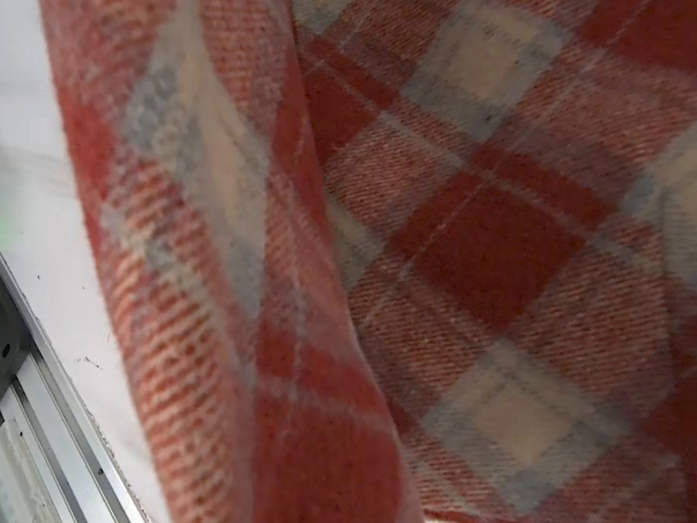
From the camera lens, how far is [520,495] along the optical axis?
17.3cm

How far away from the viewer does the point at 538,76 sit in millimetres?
203

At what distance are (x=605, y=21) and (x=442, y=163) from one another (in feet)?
0.205

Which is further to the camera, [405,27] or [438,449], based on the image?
[405,27]

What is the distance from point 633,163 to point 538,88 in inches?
1.51

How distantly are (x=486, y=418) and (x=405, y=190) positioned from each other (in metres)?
0.081

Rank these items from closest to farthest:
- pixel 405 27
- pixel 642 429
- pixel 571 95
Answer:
pixel 642 429 → pixel 571 95 → pixel 405 27

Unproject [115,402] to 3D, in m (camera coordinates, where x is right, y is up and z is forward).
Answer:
(-0.138, -0.078, 0.277)

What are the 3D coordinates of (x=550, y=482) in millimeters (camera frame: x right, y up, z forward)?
(60, -64, 172)

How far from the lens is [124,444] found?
269 mm

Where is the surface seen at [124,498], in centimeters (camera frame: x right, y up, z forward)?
(-12.8, -12.7, 26.5)

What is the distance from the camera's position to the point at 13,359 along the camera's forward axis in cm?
31.0

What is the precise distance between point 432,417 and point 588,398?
0.149 feet

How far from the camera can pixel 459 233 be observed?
19.8cm

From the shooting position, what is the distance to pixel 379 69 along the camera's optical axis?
0.221 meters

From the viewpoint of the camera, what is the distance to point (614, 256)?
0.183m

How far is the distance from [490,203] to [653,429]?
80mm

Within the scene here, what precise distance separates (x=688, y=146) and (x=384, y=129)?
92mm

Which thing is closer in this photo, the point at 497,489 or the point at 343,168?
the point at 497,489

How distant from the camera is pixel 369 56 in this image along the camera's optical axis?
0.731 feet

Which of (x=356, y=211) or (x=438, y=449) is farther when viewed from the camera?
(x=356, y=211)

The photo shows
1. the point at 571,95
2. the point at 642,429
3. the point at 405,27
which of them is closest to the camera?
the point at 642,429

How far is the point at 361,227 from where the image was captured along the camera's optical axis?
207mm
